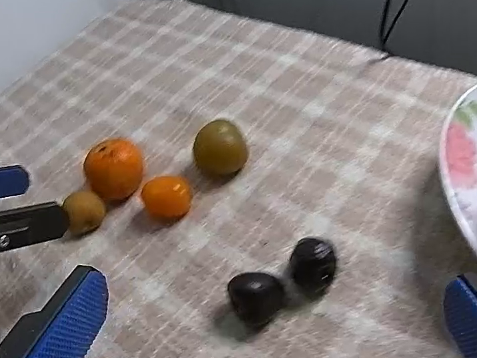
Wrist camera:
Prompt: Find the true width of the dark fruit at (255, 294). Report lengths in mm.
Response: Width-wise, the dark fruit at (255, 294) comes in at 24 mm.

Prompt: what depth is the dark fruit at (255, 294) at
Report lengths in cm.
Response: The depth of the dark fruit at (255, 294) is 17.0 cm.

